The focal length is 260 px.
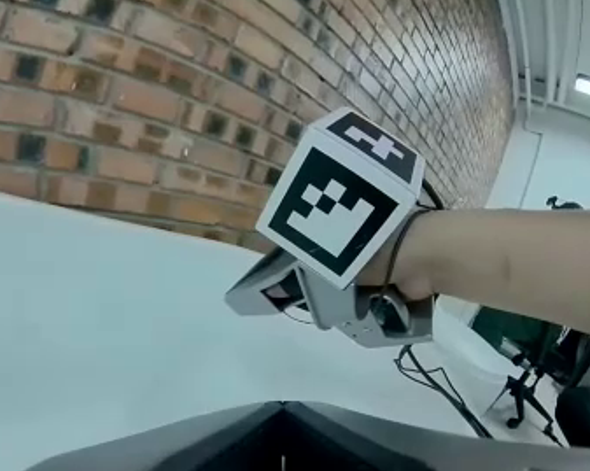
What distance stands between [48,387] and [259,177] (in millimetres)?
620

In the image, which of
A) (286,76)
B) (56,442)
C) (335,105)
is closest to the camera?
(56,442)

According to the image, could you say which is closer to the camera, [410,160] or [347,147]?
[347,147]

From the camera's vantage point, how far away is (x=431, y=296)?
7.01 inches

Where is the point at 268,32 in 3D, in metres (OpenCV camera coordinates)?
(-0.045, -0.419, 0.477)

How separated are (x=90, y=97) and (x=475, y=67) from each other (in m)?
1.769

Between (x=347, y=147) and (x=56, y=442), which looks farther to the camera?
(x=56, y=442)

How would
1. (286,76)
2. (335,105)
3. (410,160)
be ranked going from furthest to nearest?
(335,105) > (286,76) > (410,160)

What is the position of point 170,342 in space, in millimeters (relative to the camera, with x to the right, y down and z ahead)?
(-261, 225, 492)

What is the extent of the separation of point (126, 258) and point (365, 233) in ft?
1.394

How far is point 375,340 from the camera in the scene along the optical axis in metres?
0.186

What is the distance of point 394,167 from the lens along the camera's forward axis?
0.133m

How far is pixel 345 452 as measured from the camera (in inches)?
2.45

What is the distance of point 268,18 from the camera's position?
0.464 m

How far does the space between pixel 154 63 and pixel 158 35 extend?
4.9 centimetres

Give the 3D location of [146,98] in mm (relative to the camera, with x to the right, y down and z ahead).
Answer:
(-245, -238, 385)

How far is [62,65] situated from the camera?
10.89 inches

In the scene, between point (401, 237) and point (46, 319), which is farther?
point (46, 319)

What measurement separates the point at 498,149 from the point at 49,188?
308.1 centimetres

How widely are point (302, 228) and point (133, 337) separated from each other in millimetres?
475

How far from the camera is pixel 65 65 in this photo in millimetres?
280

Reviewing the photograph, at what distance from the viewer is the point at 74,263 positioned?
341mm

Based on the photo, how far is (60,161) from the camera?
32.7 cm
